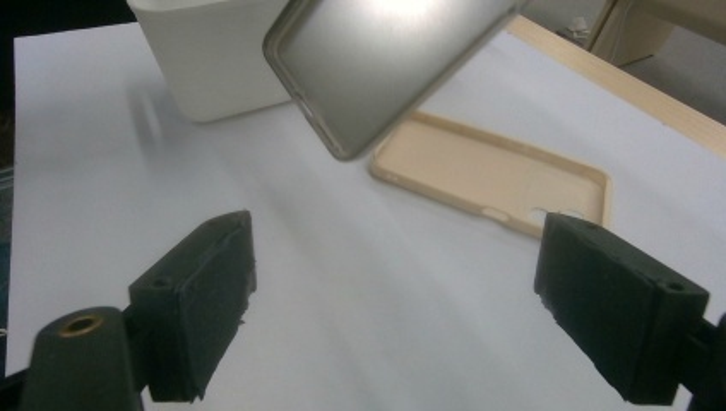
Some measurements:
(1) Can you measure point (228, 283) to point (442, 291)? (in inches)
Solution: approximately 6.4 inches
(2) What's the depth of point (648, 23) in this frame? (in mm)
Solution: approximately 1611 millimeters
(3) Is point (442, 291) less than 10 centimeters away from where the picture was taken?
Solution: no
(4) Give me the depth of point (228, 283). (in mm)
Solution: approximately 81 millimeters
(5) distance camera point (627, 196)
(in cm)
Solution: approximately 27.7 centimeters
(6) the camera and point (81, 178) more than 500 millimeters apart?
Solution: no
